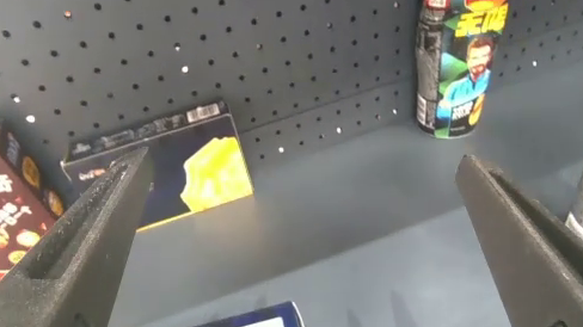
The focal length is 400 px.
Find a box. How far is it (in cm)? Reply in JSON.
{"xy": [190, 139], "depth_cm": 37.0}
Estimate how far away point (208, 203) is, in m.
0.426
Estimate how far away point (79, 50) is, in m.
0.330
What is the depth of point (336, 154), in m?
0.460
